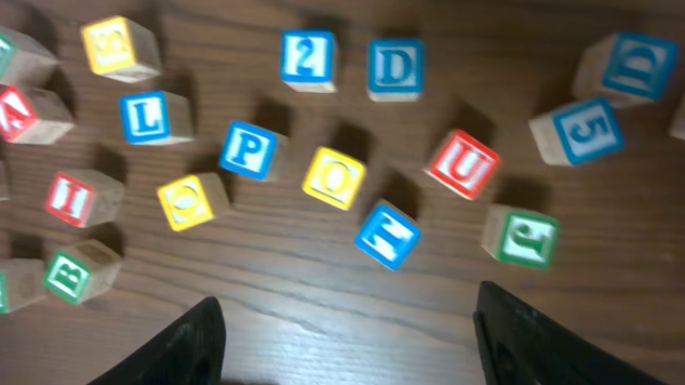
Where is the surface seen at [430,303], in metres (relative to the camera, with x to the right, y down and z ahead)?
(0.060, 0.076, 0.241)

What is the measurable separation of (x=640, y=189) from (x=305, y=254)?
0.720 ft

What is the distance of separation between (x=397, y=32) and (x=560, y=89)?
0.356 ft

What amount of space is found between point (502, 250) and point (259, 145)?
0.512 feet

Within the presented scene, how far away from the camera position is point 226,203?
243 mm

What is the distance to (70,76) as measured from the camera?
254 millimetres

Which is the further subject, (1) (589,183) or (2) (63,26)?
(2) (63,26)

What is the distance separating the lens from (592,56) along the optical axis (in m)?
0.202

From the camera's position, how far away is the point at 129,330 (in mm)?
270

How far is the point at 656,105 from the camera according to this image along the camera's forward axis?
0.213 metres

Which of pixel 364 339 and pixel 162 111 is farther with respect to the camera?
pixel 364 339

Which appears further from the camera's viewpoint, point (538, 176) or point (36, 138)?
point (36, 138)

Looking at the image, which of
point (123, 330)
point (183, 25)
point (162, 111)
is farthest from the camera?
point (123, 330)

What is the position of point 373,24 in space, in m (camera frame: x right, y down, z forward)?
(0.020, -0.110, 0.227)

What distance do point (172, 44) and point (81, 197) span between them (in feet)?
0.397

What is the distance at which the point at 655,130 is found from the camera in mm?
215

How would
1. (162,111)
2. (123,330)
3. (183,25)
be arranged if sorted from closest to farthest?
(162,111), (183,25), (123,330)

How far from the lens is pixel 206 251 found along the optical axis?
25.6 cm

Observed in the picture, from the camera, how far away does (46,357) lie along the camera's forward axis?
28.1cm

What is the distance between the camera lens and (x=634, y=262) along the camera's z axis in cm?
22.3

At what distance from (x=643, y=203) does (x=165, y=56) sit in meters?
0.332

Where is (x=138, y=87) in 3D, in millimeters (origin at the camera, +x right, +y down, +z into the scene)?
(-147, -76, 249)

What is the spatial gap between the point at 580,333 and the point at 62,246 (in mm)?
382
